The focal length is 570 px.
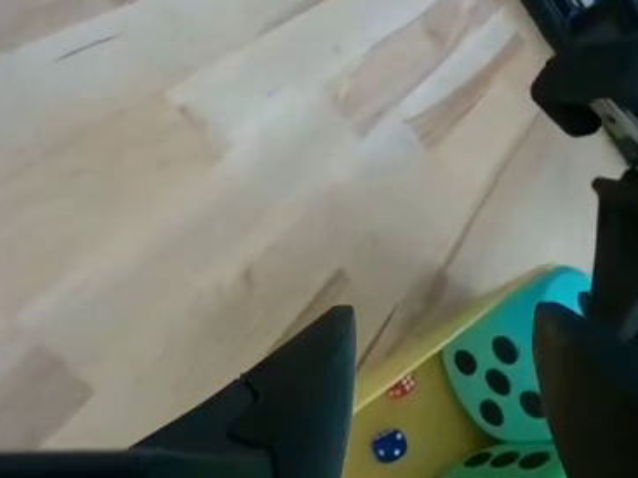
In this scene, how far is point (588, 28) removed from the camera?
55.9 centimetres

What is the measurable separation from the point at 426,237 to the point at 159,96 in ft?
0.611

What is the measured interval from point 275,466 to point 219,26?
31.7 cm

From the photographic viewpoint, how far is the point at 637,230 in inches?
8.63

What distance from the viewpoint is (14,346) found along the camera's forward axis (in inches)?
9.20

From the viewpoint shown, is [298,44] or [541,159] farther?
[541,159]

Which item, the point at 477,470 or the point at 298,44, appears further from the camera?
the point at 298,44

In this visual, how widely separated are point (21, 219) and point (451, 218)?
263 mm

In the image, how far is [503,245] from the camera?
42.7 centimetres

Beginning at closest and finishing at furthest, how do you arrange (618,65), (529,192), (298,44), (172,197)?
(618,65), (172,197), (298,44), (529,192)

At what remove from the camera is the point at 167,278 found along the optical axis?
27.5 centimetres

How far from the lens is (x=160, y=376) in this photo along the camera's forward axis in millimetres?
259

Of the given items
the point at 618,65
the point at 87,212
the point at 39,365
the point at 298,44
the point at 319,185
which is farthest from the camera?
the point at 298,44

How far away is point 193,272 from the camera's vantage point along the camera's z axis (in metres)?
0.283

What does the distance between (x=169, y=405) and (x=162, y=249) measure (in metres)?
0.071

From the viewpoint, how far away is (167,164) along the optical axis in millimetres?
293

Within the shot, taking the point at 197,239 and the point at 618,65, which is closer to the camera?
the point at 618,65

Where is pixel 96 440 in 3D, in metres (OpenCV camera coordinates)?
(-0.086, 0.080, 0.238)

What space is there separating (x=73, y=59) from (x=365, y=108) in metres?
0.178

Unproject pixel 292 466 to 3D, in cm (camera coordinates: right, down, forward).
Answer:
(-0.3, 2.7, 6.8)

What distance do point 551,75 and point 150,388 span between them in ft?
0.683

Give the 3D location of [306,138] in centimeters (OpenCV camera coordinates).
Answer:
(-0.6, -6.1, 34.9)

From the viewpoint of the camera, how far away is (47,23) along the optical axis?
0.282 m
